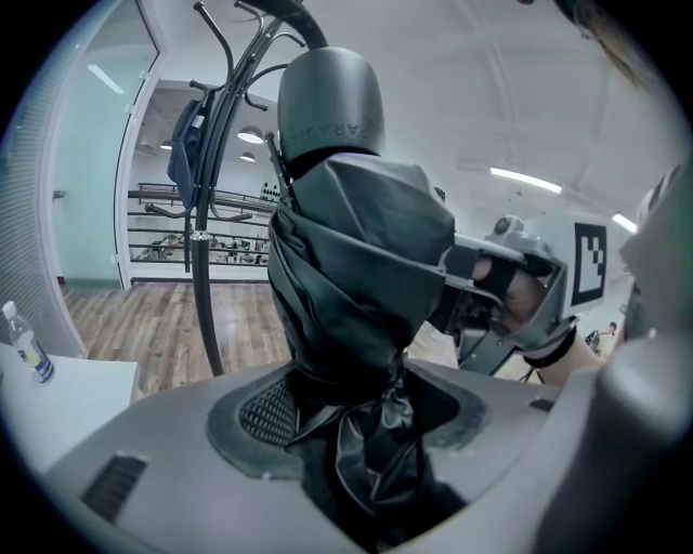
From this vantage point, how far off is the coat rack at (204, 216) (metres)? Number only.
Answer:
0.32
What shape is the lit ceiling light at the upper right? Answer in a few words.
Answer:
a long, thin strip
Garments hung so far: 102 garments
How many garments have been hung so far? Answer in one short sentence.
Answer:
So far, 102 garments have been hung.
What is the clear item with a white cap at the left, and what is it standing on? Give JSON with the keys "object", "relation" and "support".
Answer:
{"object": "plastic bottle", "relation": "on", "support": "white table"}
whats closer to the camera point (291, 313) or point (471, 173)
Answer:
point (291, 313)
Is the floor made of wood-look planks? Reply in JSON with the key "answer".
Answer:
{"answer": "yes"}
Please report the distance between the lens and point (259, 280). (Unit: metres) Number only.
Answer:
2.01
